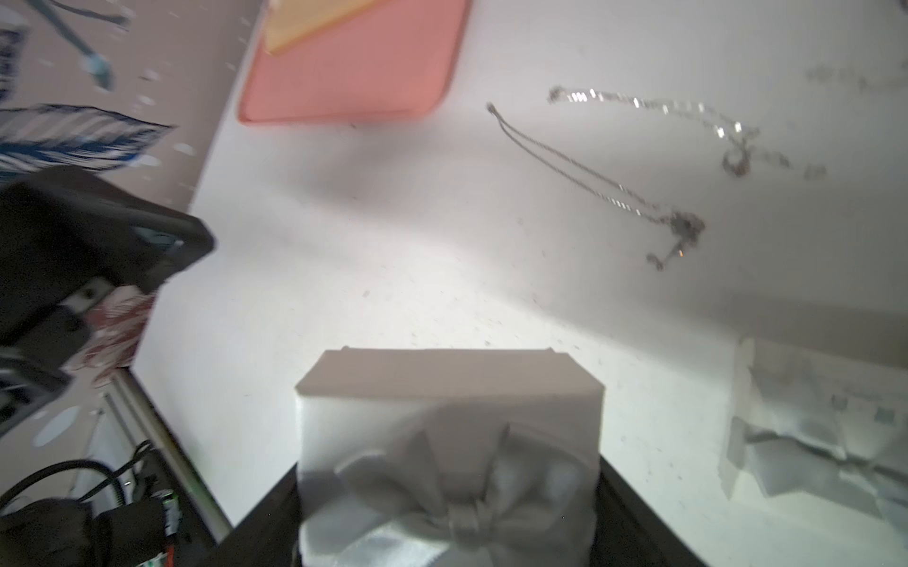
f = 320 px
Do I correct left or right to get aligned with the silver ribbon bow at pixel (499, 538)?
right
